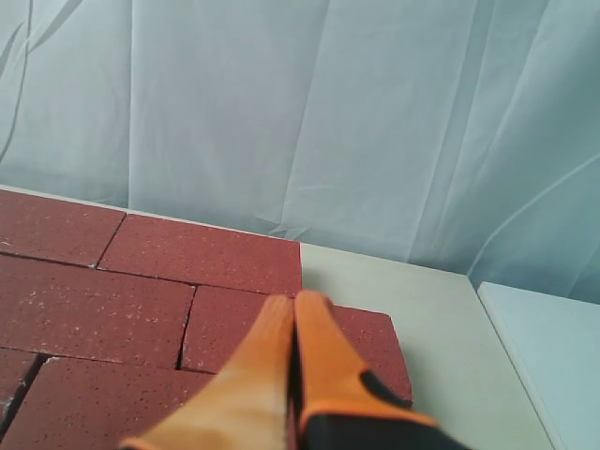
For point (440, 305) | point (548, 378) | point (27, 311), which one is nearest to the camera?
point (27, 311)

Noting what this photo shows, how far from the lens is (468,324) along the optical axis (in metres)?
0.66

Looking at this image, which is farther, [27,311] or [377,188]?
[377,188]

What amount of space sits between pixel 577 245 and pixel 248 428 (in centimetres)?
79.7

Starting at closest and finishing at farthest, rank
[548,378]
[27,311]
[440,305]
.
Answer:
[27,311], [548,378], [440,305]

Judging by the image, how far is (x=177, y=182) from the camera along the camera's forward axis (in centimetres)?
71.2

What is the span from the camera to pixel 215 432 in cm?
6.1

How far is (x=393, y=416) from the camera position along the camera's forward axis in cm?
6.7

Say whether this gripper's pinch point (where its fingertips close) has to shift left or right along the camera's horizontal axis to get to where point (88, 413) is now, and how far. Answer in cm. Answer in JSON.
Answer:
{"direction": "left", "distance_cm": 16.9}

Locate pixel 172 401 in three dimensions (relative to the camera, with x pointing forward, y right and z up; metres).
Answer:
(0.402, -0.110, -0.169)

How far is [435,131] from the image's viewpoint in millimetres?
647

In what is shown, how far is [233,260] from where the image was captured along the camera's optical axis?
58.3cm

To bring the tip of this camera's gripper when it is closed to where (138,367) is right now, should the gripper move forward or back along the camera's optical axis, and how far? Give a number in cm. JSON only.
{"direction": "forward", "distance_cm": 30.3}

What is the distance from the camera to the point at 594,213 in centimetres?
69.7

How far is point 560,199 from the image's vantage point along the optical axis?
0.69m

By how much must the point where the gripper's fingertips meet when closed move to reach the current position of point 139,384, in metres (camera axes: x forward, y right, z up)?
(0.289, -0.140, -0.125)

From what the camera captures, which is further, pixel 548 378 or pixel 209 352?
pixel 548 378

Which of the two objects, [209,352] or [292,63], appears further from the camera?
[292,63]

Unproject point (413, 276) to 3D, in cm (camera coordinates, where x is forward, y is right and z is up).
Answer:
(73.1, 18.1, -11.1)

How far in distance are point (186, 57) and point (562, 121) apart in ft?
1.68

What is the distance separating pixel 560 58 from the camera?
588 millimetres

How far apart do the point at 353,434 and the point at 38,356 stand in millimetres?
434

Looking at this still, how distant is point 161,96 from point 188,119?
47 mm

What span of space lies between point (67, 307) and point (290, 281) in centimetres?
24.5

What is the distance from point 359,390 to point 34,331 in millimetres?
447

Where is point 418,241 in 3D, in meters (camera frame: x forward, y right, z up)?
(0.740, 0.191, -0.057)

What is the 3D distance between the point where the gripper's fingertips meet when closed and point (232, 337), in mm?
377
